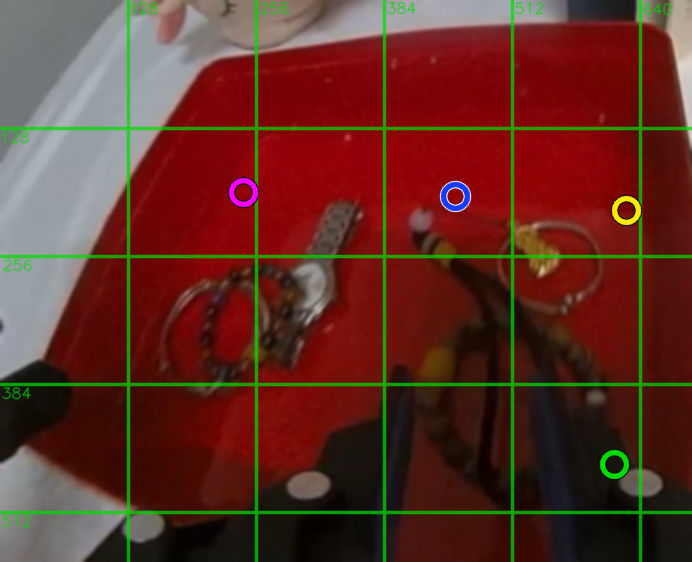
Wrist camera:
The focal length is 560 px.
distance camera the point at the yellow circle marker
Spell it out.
twenty-three centimetres
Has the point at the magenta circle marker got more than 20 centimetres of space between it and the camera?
yes
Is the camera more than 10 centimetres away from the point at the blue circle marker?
yes
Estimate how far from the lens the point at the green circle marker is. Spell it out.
eight centimetres
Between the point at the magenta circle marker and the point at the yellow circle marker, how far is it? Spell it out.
twenty-two centimetres
